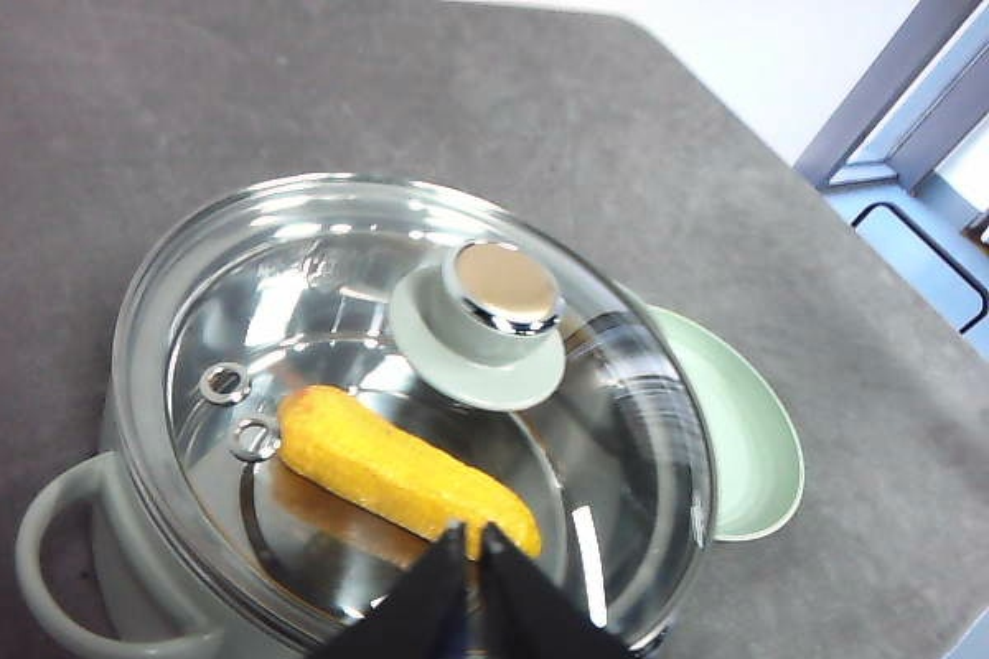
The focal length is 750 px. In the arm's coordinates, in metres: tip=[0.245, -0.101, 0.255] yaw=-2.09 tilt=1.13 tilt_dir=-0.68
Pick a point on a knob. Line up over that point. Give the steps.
Knob: pixel (498, 297)
Spot straight below the gripper: below the picture
Error right in the picture ≈ 0.024 m
Error up in the picture ≈ 0.133 m
Picture right, in the arm's axes = (cos(yaw), sin(yaw)) = (cos(-2.09), sin(-2.09)) = (-0.496, -0.868)
Picture up, in the arm's axes = (-sin(yaw), cos(yaw)) = (0.868, -0.496)
Move = error right × picture right + error up × picture up = 0.024 × (-0.496, -0.868) + 0.133 × (0.868, -0.496) = (0.104, -0.087) m
New position = tip + move = (0.245, -0.101) + (0.104, -0.087) = (0.349, -0.188) m
Distance to move = √(0.104² + (-0.087)²) = 0.136 m
Lined up before moving (within 0.02 m)? 0.136 ≥ 0.02, so no
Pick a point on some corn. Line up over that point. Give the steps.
Corn: pixel (404, 470)
Spot straight below the gripper: below the picture
Error right in the picture ≈ 0.021 m
Error up in the picture ≈ 0.135 m
Picture right, in the arm's axes = (cos(yaw), sin(yaw)) = (cos(-2.09), sin(-2.09)) = (-0.496, -0.868)
Picture up, in the arm's axes = (-sin(yaw), cos(yaw)) = (0.868, -0.496)
Move = error right × picture right + error up × picture up = 0.021 × (-0.496, -0.868) + 0.135 × (0.868, -0.496) = (0.107, -0.085) m
New position = tip + move = (0.245, -0.101) + (0.107, -0.085) = (0.352, -0.186) m
Distance to move = √(0.107² + (-0.085)²) = 0.137 m
Lined up before moving (within 0.02 m)? 0.137 ≥ 0.02, so no
